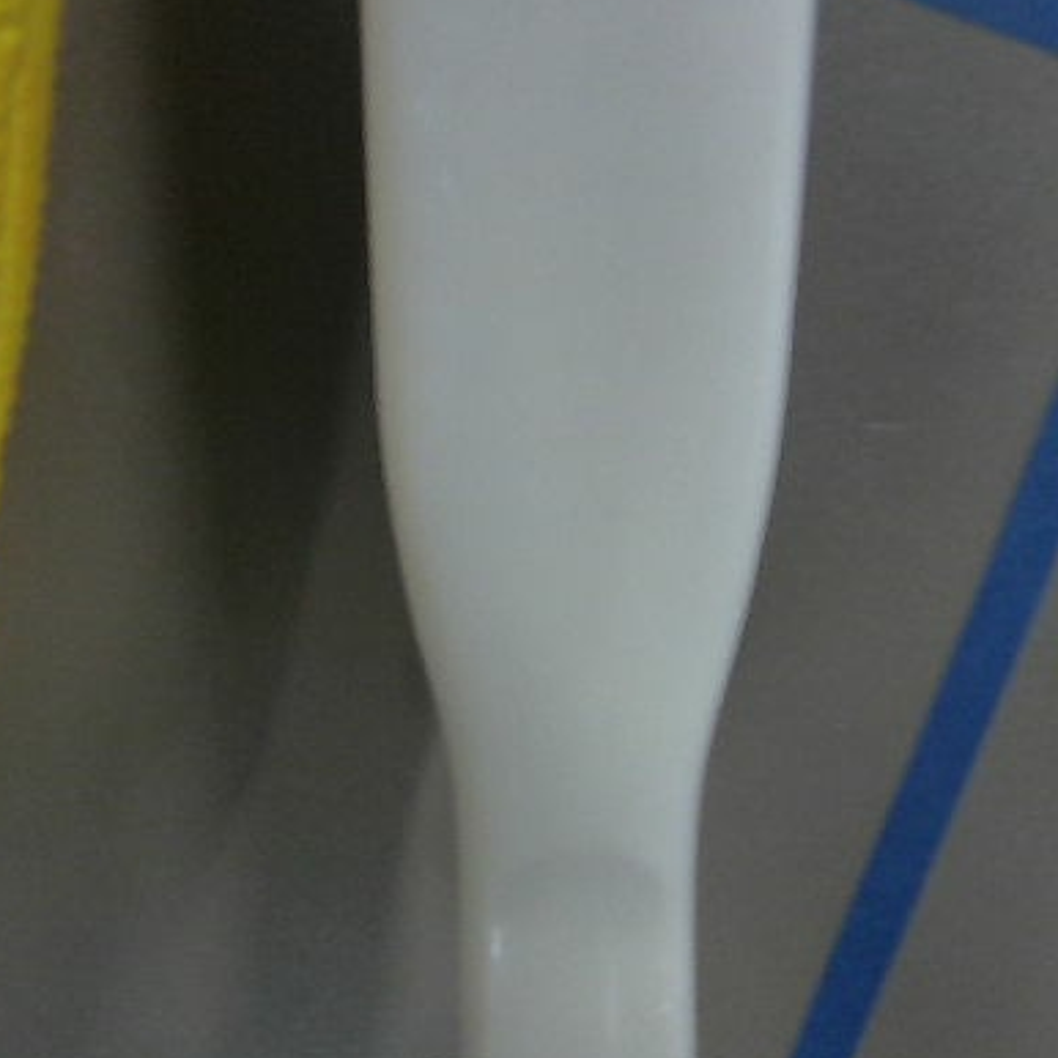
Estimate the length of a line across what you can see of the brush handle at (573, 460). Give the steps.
Physical span ≈ 3.3 cm
Endpoints: (387, 460), (774, 460)
Span in the image = 774 - 387 = 387 px
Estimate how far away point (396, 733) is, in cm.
19.0
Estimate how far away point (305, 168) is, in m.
0.174
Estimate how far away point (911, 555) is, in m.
0.190
